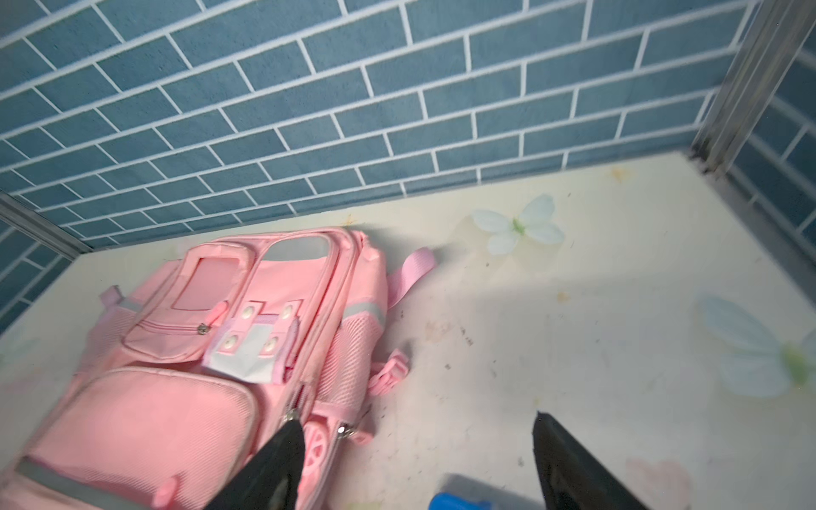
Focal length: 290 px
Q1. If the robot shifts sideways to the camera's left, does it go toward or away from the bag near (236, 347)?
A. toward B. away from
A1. A.

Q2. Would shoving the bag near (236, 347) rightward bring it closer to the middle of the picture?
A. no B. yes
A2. B.

